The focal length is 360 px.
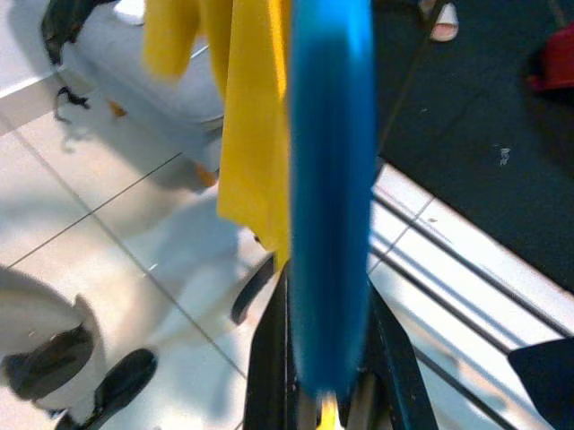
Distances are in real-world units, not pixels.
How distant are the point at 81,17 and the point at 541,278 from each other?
1081 mm

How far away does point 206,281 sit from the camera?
80.8 centimetres

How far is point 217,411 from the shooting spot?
685 mm

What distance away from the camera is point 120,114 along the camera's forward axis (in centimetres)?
100.8

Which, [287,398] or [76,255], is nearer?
[287,398]

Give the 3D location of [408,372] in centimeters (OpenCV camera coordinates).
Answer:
(2.4, 3.2, 7.0)

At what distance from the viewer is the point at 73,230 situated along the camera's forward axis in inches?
33.11

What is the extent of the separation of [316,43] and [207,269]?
0.80 m

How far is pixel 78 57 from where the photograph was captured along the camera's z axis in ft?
2.15

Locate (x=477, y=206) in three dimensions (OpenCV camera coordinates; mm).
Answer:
(482, -13, 903)

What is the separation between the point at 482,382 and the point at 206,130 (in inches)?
28.03

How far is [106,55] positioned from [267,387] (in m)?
0.70

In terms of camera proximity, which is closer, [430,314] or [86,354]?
[86,354]

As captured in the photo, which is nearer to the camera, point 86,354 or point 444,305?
point 86,354

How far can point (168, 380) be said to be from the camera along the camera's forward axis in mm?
705

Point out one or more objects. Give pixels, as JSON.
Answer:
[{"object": "blue bar", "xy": [331, 187]}]

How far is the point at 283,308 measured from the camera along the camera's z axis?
8.0cm

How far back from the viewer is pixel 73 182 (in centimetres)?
89.8
